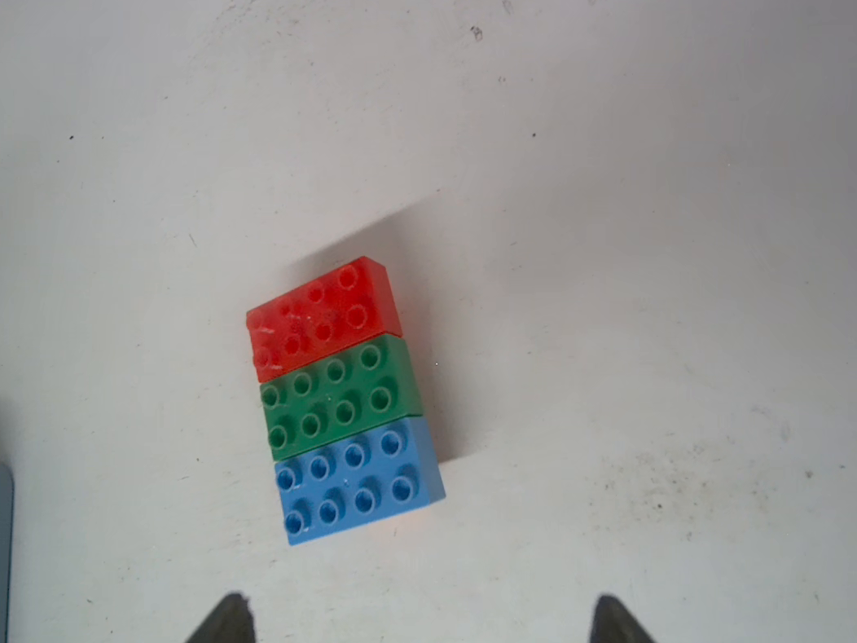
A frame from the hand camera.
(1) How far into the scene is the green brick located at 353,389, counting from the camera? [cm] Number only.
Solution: 22.1
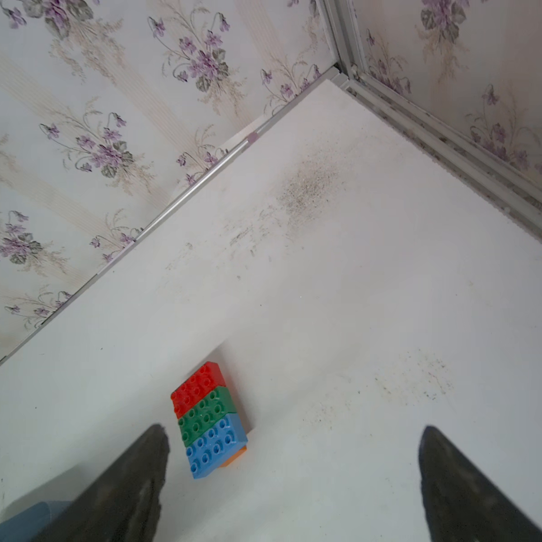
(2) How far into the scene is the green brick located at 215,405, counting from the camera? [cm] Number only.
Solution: 33.6
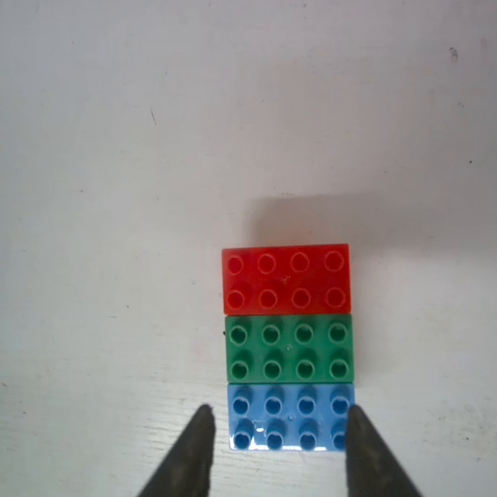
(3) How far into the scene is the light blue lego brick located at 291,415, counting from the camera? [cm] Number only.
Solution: 14.7
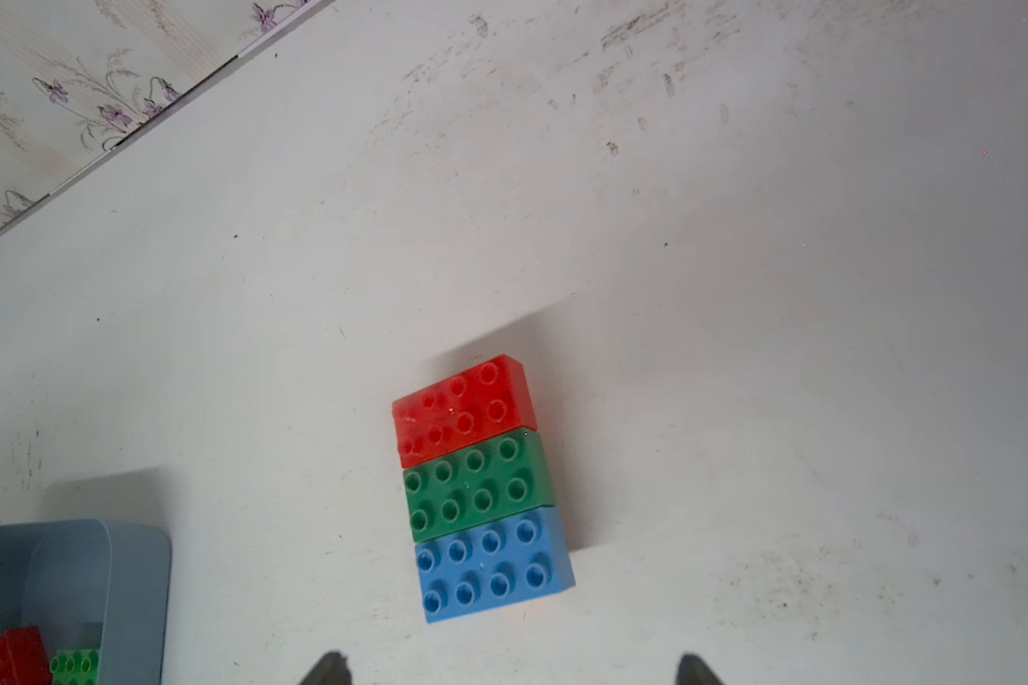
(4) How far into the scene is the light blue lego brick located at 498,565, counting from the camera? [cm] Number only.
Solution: 21.4
